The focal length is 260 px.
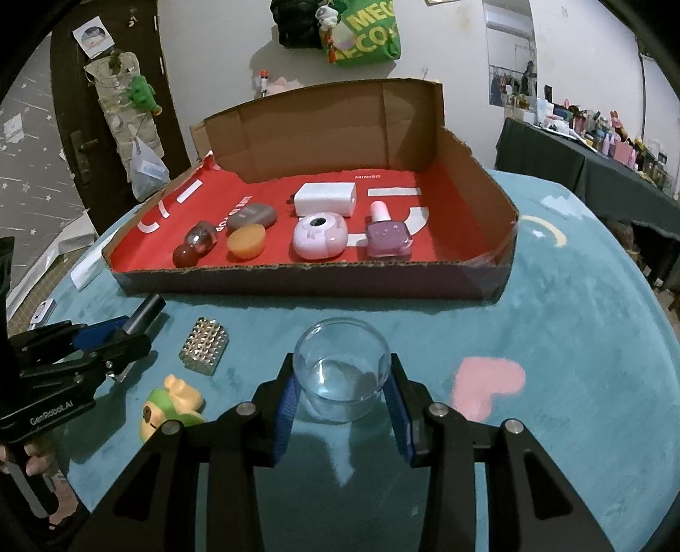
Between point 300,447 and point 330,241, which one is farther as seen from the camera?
point 330,241

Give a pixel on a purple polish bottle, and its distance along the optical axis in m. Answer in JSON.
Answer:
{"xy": [388, 238], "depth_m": 0.193}

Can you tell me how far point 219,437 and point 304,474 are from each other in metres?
0.07

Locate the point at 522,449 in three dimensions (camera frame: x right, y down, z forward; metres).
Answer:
(0.052, 0.044, 0.051)

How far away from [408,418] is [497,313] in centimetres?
12.2

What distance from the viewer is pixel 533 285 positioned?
16.7 cm

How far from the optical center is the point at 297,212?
261 millimetres

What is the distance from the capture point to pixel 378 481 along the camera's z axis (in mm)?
98

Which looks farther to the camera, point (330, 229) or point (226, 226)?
point (226, 226)

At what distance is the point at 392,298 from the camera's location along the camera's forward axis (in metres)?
0.18

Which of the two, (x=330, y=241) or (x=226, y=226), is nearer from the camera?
(x=330, y=241)

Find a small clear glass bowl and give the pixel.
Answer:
(342,370)

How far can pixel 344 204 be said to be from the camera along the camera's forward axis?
9.68 inches

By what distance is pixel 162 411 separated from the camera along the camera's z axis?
0.10 m

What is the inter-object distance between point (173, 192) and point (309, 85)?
1125 mm

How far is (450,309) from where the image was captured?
0.16 metres

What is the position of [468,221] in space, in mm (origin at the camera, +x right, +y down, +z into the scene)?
(108, -62, 195)

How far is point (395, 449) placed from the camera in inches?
4.28

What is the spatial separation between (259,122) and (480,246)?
347 millimetres
